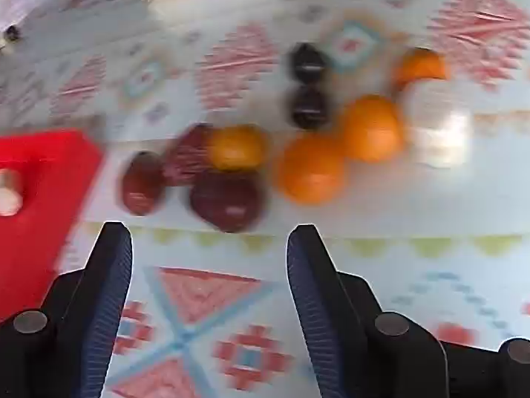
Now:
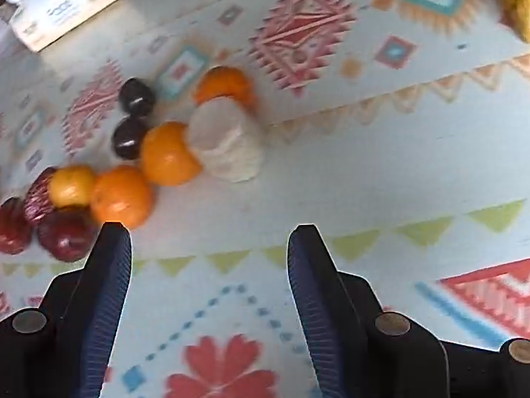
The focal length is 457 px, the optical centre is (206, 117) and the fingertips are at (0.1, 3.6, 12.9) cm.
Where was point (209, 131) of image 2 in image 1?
[434, 111]
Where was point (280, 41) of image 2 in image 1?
[462, 36]
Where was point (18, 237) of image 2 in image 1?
[152, 197]
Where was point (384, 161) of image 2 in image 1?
out of view
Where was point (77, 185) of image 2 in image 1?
[244, 147]
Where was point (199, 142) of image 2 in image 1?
[420, 120]
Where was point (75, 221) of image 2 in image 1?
[242, 187]
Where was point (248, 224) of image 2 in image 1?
[455, 211]
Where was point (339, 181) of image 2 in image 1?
out of view
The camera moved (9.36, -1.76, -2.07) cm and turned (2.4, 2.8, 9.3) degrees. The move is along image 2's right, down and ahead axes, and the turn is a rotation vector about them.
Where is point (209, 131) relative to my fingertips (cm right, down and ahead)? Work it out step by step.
Match in image 1: (434, 111)
Lens distortion: too large to triangulate
Estimated depth ≈ 22.3 cm
Right of the camera = (x - centre x) · depth / focal length = (209 - 206) · 22.3 / 457 = 0.1 cm
Down from the camera = (y - centre y) · depth / focal length = (131 - 117) · 22.3 / 457 = 0.7 cm
Offset = (right, down, depth) - fingertips = (0.1, 0.7, 22.3) - (0.1, 3.6, 12.9) = (0.0, -2.9, 9.4) cm
Between the fingers? no
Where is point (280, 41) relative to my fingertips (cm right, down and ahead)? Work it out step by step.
Match in image 1: (462, 36)
Lens distortion: too large to triangulate
Estimated depth ≈ 28.4 cm
Right of the camera = (x - centre x) · depth / focal length = (280 - 206) · 28.4 / 457 = 4.6 cm
Down from the camera = (y - centre y) · depth / focal length = (41 - 117) · 28.4 / 457 = -4.7 cm
Offset = (right, down, depth) - fingertips = (4.6, -4.7, 28.4) - (0.1, 3.6, 12.9) = (4.5, -8.3, 15.5) cm
Between the fingers? no
